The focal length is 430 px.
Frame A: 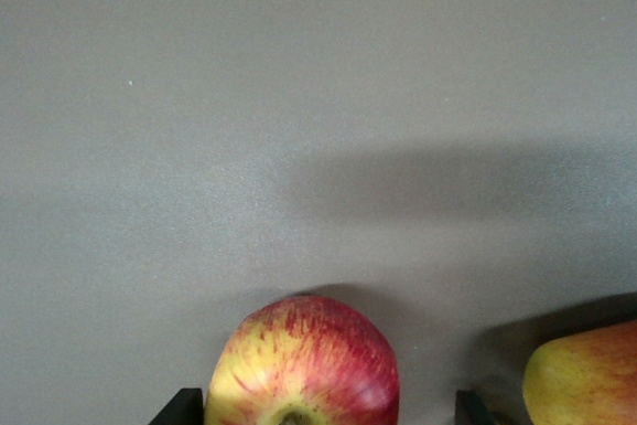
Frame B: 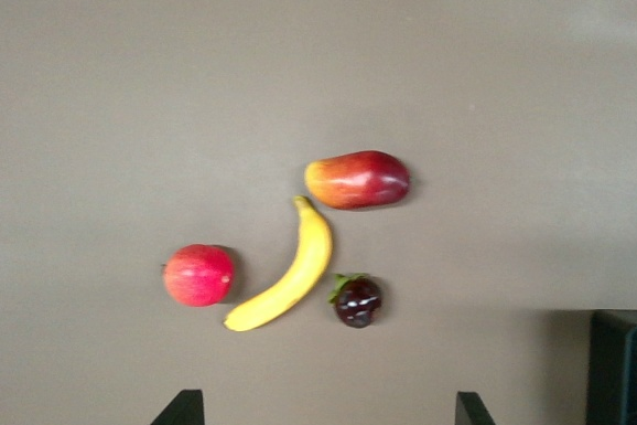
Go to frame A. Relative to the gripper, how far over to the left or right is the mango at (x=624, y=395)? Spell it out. right by one hundred two millimetres
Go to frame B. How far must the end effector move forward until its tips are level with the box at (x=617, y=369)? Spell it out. two hundred sixty-eight millimetres
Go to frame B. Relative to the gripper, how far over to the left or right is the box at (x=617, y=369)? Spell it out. right by two hundred eighty millimetres
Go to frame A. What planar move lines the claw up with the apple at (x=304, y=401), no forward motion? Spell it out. left by six millimetres; up by eighteen millimetres
